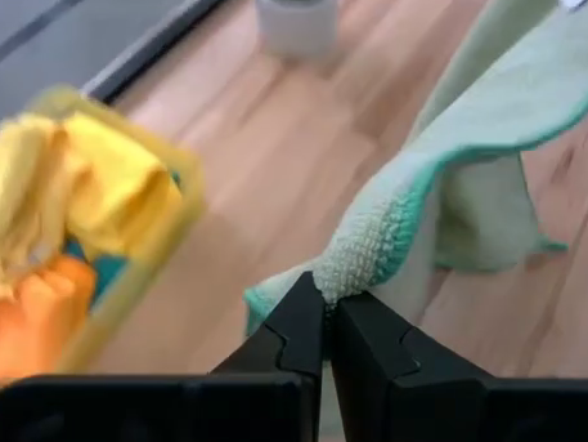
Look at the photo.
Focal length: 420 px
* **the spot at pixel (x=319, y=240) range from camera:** 41.9 centimeters
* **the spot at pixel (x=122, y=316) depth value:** 38.1 centimeters
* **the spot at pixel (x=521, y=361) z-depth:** 37.3 centimeters
